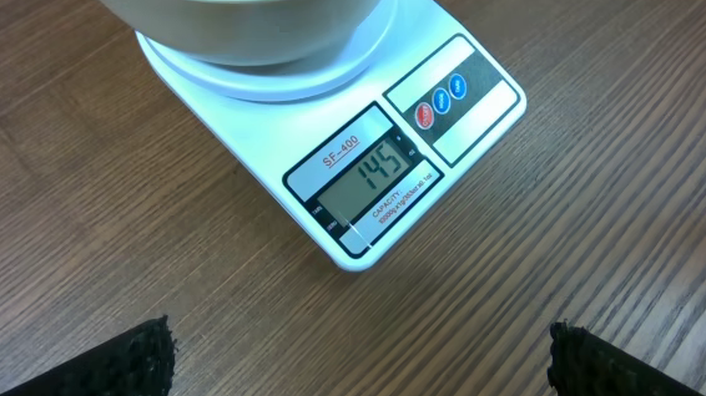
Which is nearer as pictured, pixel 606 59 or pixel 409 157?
pixel 409 157

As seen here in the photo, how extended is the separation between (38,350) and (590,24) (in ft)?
1.252

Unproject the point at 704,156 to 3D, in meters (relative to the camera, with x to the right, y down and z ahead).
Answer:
(0.233, -0.028, 0.256)

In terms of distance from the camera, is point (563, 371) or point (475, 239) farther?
point (475, 239)

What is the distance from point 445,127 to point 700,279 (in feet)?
0.587

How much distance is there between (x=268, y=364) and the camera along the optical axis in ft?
0.644

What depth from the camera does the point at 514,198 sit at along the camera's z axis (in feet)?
0.770

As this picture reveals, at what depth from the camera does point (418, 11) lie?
9.44 inches

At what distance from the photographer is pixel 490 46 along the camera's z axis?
0.875 ft

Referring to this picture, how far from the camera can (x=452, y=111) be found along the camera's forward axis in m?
0.226

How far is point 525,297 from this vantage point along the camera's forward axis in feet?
0.713

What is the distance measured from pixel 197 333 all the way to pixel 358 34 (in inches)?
6.75

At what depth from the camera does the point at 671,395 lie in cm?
6.1

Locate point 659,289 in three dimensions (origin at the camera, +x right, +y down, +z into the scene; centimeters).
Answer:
(17.9, 5.3, 22.5)

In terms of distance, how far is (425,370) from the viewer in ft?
0.661

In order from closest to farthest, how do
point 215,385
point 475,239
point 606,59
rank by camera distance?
point 215,385 < point 475,239 < point 606,59

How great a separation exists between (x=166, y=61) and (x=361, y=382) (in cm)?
18.9

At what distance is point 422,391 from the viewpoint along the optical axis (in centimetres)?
19.8

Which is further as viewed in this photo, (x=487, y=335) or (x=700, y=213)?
(x=700, y=213)

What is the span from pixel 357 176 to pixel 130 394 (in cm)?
14.4

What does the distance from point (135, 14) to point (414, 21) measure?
0.151 m

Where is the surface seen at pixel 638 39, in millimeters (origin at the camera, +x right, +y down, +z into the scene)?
(206, -115, 281)

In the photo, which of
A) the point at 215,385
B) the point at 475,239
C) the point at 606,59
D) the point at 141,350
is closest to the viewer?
the point at 141,350
